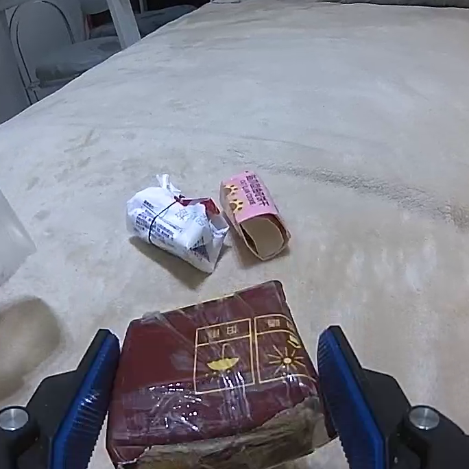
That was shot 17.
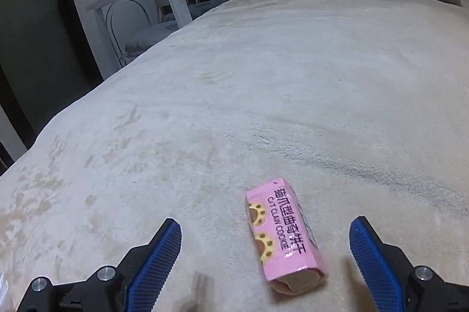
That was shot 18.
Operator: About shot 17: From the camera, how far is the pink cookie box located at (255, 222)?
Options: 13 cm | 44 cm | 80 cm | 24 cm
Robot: 24 cm
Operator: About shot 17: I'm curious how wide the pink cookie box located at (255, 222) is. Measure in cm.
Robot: 3 cm
